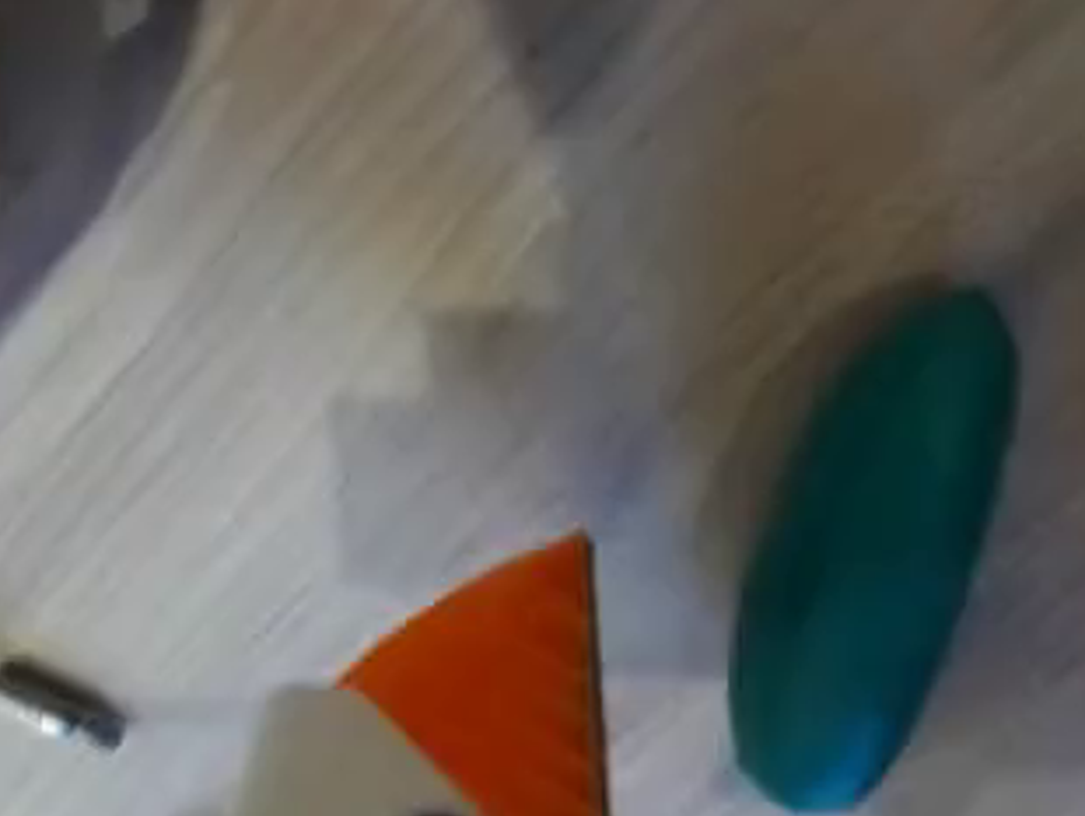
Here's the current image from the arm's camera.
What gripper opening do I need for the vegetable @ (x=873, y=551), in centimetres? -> 3.1 centimeters
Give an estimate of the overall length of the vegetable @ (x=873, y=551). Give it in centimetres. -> 8.7 centimeters
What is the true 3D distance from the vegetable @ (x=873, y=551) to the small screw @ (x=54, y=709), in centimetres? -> 14.7 centimeters
